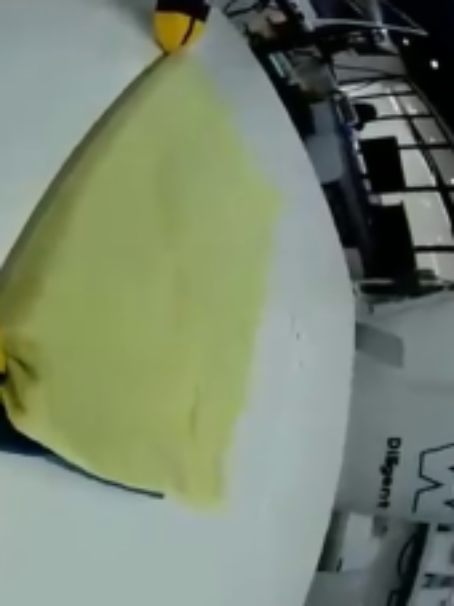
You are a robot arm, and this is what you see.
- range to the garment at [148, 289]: 183 millimeters
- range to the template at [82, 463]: 129 millimeters
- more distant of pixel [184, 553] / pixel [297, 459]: pixel [297, 459]
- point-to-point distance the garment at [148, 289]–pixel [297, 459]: 400 millimeters
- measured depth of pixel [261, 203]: 373 millimeters
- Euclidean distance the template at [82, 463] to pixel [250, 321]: 204 millimeters
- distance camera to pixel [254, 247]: 335 millimeters
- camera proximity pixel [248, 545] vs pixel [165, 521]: pixel [165, 521]
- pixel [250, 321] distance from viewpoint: 307 millimeters
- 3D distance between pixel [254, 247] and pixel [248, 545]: 329 millimeters
